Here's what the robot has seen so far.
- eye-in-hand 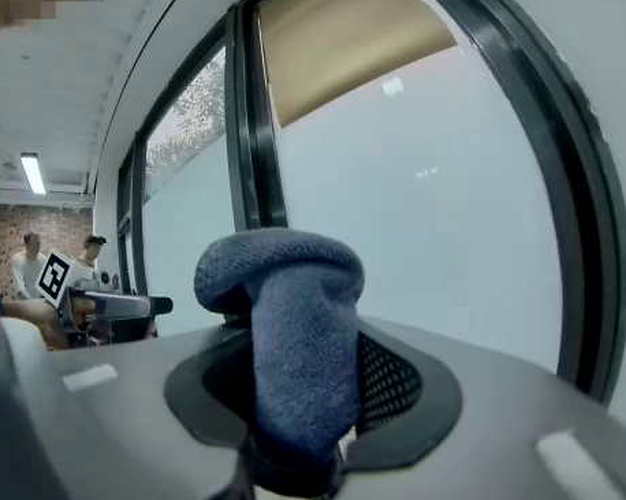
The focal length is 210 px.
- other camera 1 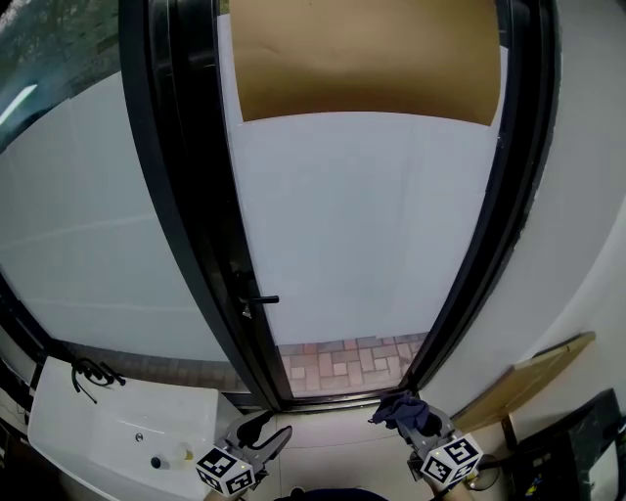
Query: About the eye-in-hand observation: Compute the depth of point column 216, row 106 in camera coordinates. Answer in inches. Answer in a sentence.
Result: The picture puts point column 216, row 106 at a depth of 32.5 inches.
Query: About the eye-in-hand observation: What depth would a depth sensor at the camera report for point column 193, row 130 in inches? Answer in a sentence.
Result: Point column 193, row 130 has a depth from the camera of 37.8 inches.
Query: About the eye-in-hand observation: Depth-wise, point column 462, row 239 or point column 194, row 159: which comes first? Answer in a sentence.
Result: Out of point column 462, row 239 and point column 194, row 159, closest to the camera is point column 462, row 239.
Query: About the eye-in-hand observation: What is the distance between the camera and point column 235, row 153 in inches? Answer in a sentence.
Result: In camera coordinates, point column 235, row 153 has a depth of 25.5 inches.
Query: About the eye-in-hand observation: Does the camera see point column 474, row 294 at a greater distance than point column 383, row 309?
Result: No
